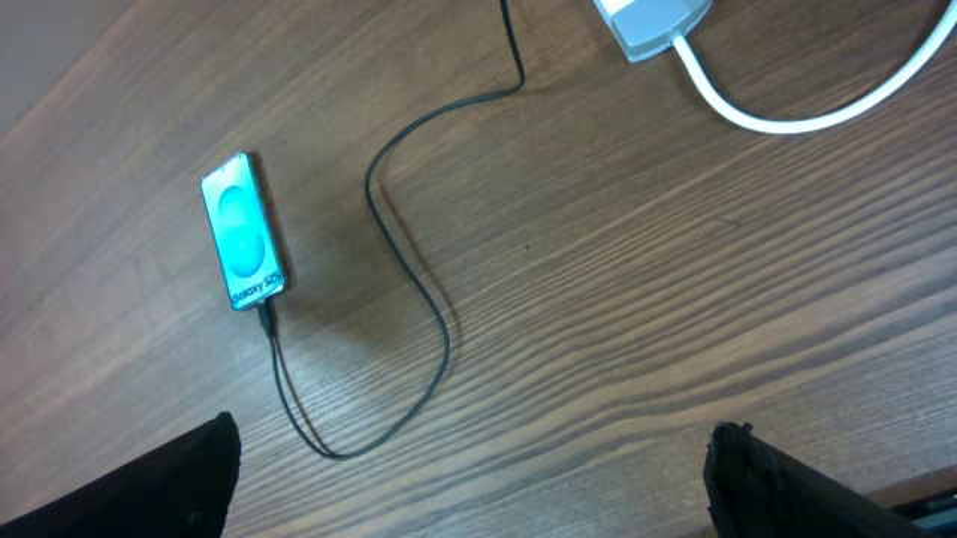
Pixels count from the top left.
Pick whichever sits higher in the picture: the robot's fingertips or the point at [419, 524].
In the picture, the robot's fingertips appear higher than the point at [419, 524].
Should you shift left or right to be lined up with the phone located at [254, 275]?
left
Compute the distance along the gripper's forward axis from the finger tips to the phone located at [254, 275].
It's 338 millimeters.
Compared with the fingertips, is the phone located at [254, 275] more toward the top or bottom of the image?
The phone located at [254, 275] is nearer the top of the image than the fingertips.
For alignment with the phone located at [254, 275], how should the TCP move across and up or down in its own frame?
It's 209 millimeters to the left and 125 millimeters down in the gripper's frame.
